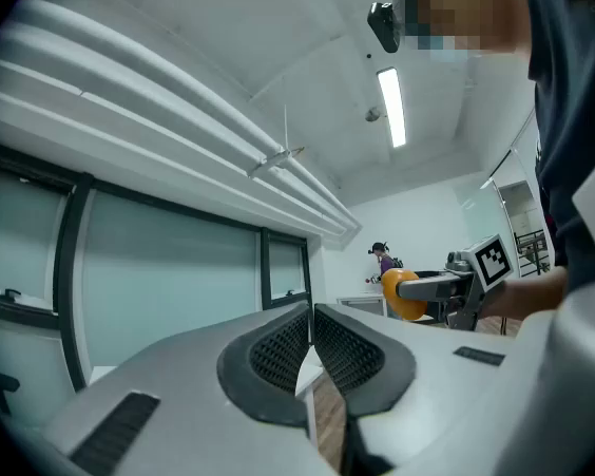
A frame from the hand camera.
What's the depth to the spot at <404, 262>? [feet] The depth of the spot at <404, 262> is 8.6 ft.
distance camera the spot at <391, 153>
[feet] As far as I can tell, the spot at <391, 153> is 9.5 ft from the camera.
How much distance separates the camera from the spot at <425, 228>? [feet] The distance from the camera to the spot at <425, 228> is 8.1 ft.
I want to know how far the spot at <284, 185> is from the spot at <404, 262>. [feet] The 3D distance between the spot at <284, 185> and the spot at <404, 262> comes to 8.6 ft.
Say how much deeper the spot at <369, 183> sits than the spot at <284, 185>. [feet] Along the optical axis, the spot at <369, 183> is offset behind the spot at <284, 185> by 5.8 ft.
